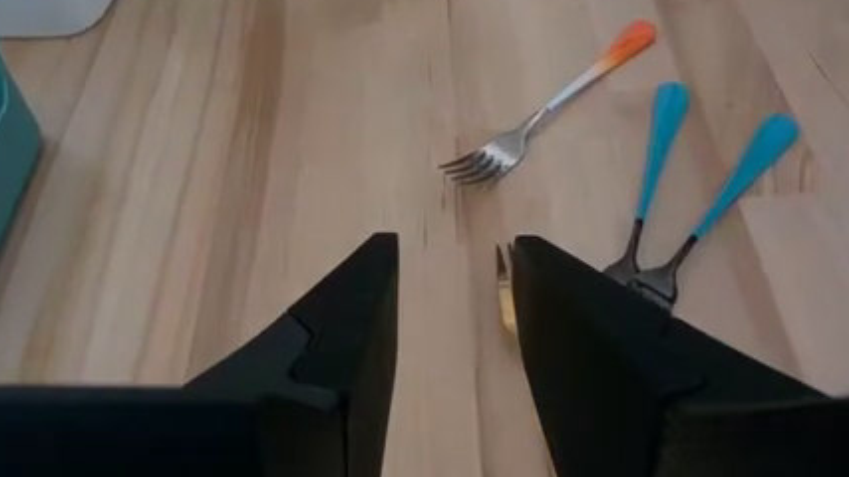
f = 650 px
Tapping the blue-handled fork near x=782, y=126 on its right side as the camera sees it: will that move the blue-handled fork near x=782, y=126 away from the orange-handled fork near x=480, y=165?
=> No
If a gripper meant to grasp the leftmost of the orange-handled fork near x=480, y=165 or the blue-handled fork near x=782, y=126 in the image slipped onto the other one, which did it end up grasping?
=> The blue-handled fork
